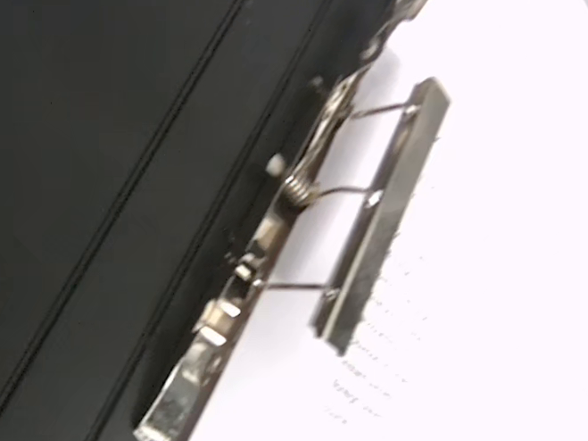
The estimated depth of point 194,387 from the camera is 0.137 m.
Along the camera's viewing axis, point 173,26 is 0.139 m out.
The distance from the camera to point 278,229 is 0.146 m.
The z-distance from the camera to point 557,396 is 0.219 m.
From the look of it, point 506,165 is 0.206 m from the camera.
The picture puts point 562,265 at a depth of 0.223 m.
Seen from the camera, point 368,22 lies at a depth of 0.174 m.
